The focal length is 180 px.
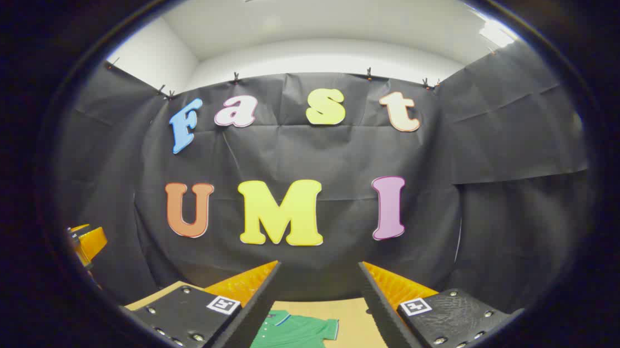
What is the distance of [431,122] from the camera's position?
86.1 cm

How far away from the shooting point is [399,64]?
3.537 feet

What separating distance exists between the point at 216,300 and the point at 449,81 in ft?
4.800

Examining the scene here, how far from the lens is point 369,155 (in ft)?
2.681

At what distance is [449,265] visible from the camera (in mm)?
638

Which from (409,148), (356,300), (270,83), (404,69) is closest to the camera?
(356,300)

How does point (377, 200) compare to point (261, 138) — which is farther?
point (261, 138)

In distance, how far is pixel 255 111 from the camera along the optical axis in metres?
0.870

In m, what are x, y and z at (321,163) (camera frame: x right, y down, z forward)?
(0.049, -0.052, 0.793)

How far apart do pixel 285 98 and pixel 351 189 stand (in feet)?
2.110

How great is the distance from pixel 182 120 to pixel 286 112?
68.6cm

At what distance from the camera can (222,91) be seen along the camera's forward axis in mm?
921

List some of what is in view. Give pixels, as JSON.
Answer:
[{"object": "green polo shirt", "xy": [293, 341]}]

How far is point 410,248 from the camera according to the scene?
0.686 meters

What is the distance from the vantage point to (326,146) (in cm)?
82.7

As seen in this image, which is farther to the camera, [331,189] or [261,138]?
[261,138]

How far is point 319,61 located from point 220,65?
766 mm

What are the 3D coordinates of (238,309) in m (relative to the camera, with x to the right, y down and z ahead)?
(-0.038, 0.076, 0.058)
